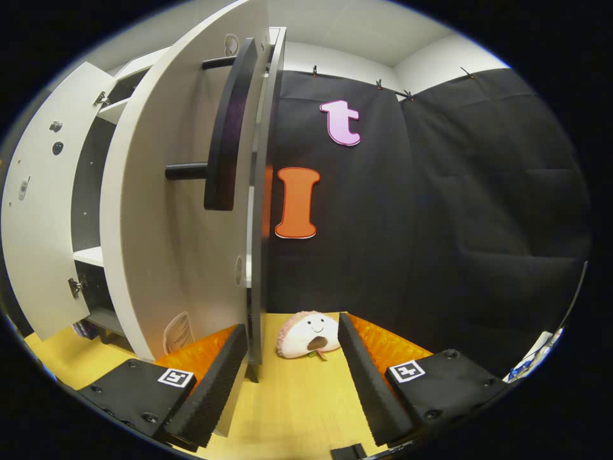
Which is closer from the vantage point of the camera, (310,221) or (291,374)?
(291,374)

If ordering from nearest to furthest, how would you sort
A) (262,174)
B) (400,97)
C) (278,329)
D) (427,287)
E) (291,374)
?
(262,174) → (291,374) → (278,329) → (427,287) → (400,97)

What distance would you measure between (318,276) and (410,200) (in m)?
0.56

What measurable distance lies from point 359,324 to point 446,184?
853 millimetres

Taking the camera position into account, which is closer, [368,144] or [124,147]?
[124,147]

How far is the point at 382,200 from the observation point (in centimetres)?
81.3

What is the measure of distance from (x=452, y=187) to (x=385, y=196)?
312 millimetres

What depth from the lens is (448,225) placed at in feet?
2.26

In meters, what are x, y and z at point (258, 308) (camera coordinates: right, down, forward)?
(-0.075, 0.146, 0.301)

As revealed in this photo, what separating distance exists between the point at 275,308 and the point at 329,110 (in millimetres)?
1005

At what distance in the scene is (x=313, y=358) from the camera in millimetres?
484

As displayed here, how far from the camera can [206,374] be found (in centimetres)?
6.5

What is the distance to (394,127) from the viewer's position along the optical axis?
32.34 inches

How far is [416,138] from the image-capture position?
32.09 inches

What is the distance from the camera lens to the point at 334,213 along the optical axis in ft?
2.57

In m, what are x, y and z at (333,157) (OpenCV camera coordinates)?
(0.116, -0.333, 0.774)

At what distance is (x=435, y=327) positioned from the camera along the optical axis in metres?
0.65

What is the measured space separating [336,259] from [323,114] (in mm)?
711

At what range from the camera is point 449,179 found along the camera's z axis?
68.3 centimetres

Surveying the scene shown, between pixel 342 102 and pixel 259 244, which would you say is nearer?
pixel 259 244

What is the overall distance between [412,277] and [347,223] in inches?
16.73

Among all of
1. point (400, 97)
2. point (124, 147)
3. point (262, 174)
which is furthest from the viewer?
point (400, 97)

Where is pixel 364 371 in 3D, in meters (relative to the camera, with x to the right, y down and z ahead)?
(0.031, 0.079, 0.075)
